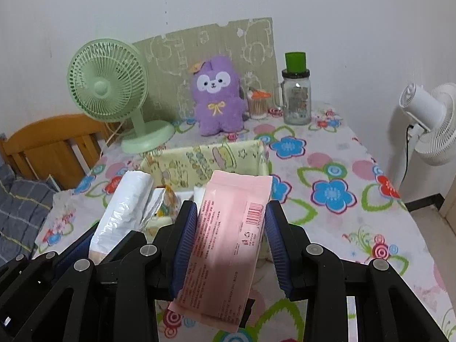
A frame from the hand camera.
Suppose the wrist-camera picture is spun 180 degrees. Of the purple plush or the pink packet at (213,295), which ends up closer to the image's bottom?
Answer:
the purple plush
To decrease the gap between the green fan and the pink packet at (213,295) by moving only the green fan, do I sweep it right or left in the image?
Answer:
right
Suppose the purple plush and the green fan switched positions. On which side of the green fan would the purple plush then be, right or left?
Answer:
left
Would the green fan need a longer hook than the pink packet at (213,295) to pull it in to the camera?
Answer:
yes
